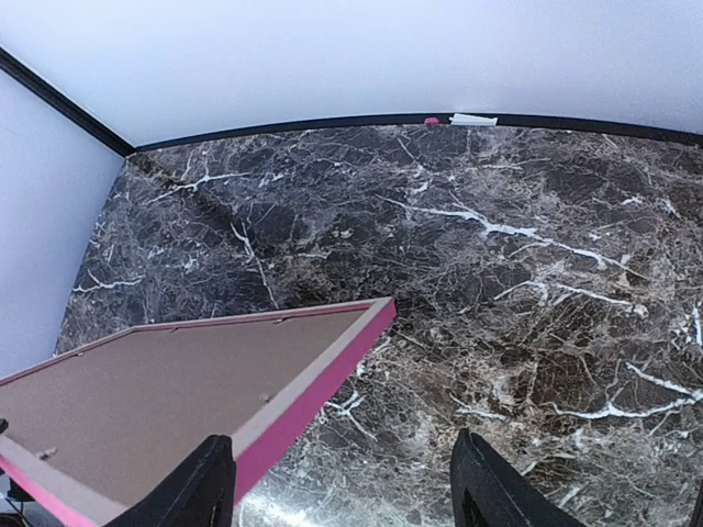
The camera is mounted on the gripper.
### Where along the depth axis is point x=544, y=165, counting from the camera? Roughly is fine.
The camera is 39 cm from point x=544, y=165.

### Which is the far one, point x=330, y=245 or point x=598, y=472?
The more distant is point x=330, y=245.

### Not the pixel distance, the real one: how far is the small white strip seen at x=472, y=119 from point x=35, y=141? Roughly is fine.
Around 88 cm.

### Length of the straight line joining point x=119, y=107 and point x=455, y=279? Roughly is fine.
I get 74 cm.

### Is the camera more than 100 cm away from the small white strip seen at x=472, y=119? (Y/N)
N

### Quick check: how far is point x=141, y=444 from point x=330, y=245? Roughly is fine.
Approximately 34 cm.

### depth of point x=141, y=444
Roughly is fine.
About 16 cm from the camera.

